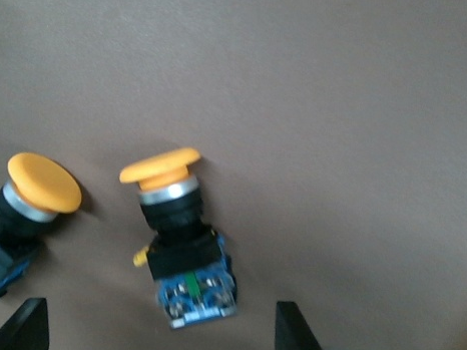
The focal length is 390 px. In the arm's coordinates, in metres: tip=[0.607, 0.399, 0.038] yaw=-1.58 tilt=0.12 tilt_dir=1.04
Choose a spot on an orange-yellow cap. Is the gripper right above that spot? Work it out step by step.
Orange-yellow cap: at (162, 170)
Going straight down, the gripper lands at: (170, 296)
Error right in the image ≈ -0.002 m
Error up in the image ≈ 0.058 m
Image right, in the arm's axes = (cos(yaw), sin(yaw)) = (cos(-1.58), sin(-1.58)) = (-0.009, -1.000)
Image up, in the arm's axes = (-sin(yaw), cos(yaw)) = (1.000, -0.009)
Move = error right · image right + error up · image up = -0.002 · (-0.009, -1.000) + 0.058 · (1.000, -0.009) = (0.058, 0.001) m
Goal = tip + move = (0.607, 0.399) + (0.058, 0.001) = (0.665, 0.400) m
Distance to move = √(0.058² + 0.001²) = 0.058 m
Lined up (within 0.02 m)? 0.058 ≥ 0.02, so no
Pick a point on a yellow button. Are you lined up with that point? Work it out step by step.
Yellow button: at (44, 186)
Going straight down, the gripper lands at: (170, 296)
Error right in the image ≈ -0.055 m
Error up in the image ≈ 0.051 m
Image right, in the arm's axes = (cos(yaw), sin(yaw)) = (cos(-1.58), sin(-1.58)) = (-0.009, -1.000)
Image up, in the arm's axes = (-sin(yaw), cos(yaw)) = (1.000, -0.009)
Move = error right · image right + error up · image up = -0.055 · (-0.009, -1.000) + 0.051 · (1.000, -0.009) = (0.051, 0.055) m
Goal = tip + move = (0.607, 0.399) + (0.051, 0.055) = (0.658, 0.454) m
Distance to move = √(0.051² + 0.055²) = 0.075 m
Lined up (within 0.02 m)? 0.075 ≥ 0.02, so no
